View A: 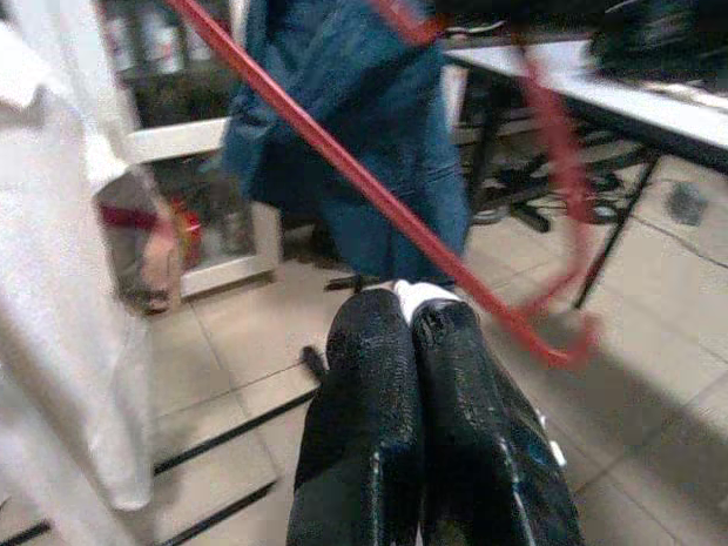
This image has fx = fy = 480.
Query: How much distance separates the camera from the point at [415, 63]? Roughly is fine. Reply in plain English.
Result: Estimated at 48 cm.
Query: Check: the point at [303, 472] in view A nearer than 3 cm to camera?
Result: no
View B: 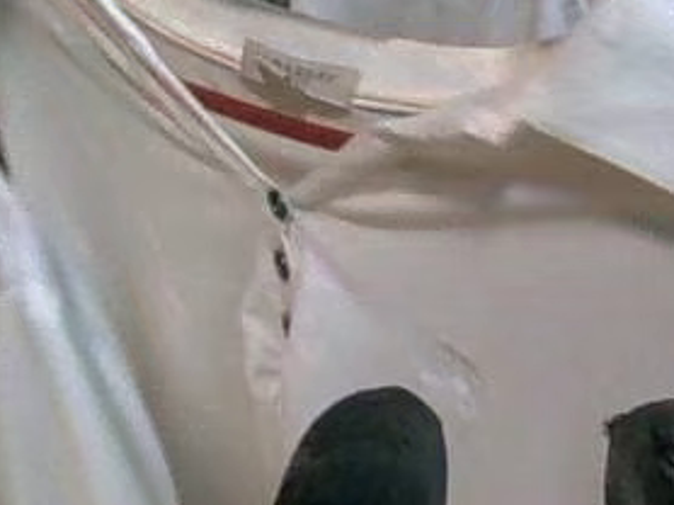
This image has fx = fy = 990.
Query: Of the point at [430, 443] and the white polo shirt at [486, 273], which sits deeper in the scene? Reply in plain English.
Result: Probably the white polo shirt at [486, 273].
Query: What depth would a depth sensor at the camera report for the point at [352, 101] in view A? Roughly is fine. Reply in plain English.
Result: Roughly 53 cm from the viewpoint.
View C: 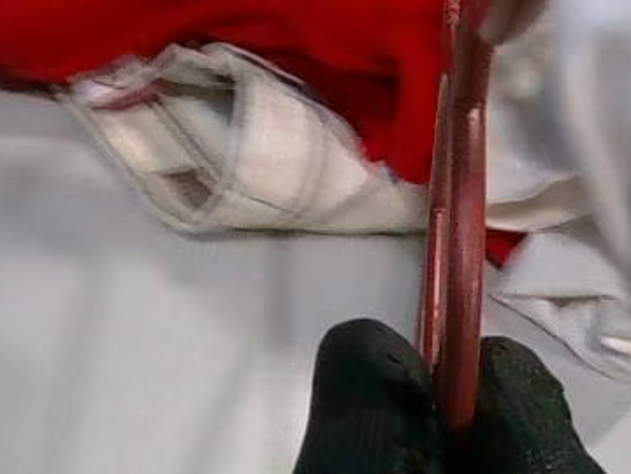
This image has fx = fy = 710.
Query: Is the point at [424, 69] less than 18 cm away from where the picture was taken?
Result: no
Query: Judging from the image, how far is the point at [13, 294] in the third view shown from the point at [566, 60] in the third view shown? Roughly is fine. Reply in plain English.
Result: Roughly 18 cm.
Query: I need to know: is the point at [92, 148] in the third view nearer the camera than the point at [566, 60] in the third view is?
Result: no
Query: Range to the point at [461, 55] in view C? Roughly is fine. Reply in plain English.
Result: 8 cm, roughly.
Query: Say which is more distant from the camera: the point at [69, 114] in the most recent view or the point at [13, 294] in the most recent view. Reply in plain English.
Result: That would be the point at [69, 114] in the most recent view.
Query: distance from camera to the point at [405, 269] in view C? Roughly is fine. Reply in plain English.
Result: Its depth is about 25 cm.
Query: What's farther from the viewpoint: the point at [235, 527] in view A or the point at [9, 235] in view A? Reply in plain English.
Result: I'd go with the point at [235, 527] in view A.
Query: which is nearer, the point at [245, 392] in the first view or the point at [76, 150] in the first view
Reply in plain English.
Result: The point at [76, 150] in the first view is closest.
